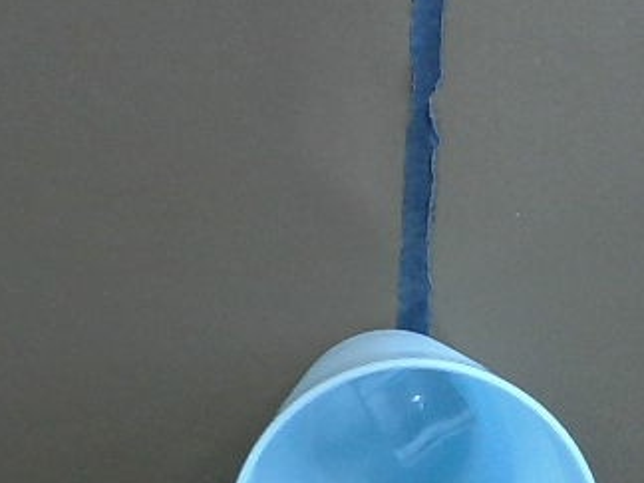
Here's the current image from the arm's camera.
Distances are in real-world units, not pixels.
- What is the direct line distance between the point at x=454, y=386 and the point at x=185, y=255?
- 8.6 centimetres
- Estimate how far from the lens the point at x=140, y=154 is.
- 26.6 centimetres
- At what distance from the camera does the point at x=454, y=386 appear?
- 26.7 centimetres
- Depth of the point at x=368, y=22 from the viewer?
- 26.1 centimetres
